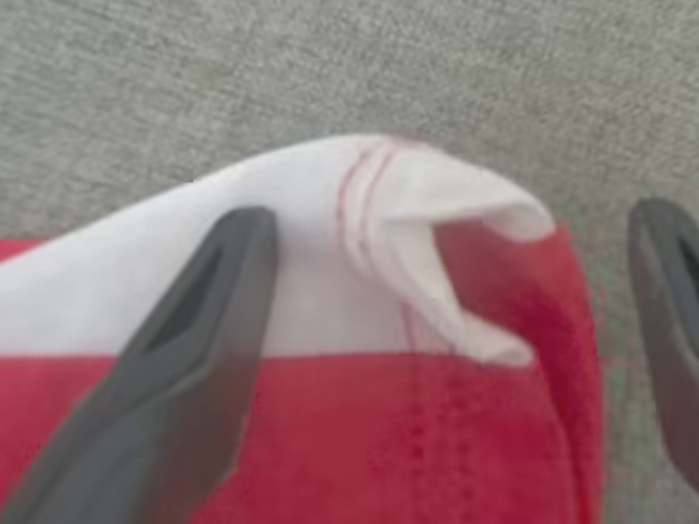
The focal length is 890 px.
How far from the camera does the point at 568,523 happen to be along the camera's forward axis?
103 mm

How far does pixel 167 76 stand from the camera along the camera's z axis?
123 millimetres

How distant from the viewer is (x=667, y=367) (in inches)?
3.53

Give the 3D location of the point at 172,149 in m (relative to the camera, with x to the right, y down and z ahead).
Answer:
(-0.023, -0.015, 0.121)

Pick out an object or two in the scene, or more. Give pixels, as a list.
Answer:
- garment [374, 248]

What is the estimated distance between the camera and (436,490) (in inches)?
4.14

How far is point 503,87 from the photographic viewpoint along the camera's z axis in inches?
4.62

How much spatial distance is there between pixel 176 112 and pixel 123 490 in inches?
2.39

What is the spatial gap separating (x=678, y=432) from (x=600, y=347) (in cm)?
2.2

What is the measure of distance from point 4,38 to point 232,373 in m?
0.06

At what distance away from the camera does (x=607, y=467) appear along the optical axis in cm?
10.6

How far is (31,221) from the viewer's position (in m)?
0.12

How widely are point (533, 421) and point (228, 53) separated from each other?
6.4cm

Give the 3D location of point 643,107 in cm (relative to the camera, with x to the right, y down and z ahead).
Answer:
(4.0, -2.1, 11.4)

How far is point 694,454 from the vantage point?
8.3 cm
